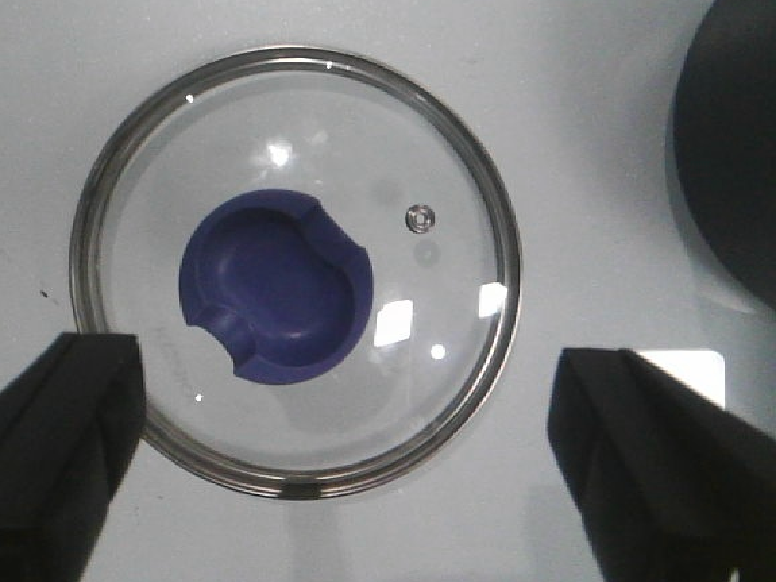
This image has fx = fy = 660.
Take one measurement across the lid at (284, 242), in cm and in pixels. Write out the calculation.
Real span ≈ 17.7 cm
Opposite edges: (182, 77), (419, 461)
Apparent span = sqrt((419 - 182)^2 + (461 - 77)^2) = 451 px
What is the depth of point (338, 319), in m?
0.210
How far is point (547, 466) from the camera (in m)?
0.263
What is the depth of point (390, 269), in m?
0.263
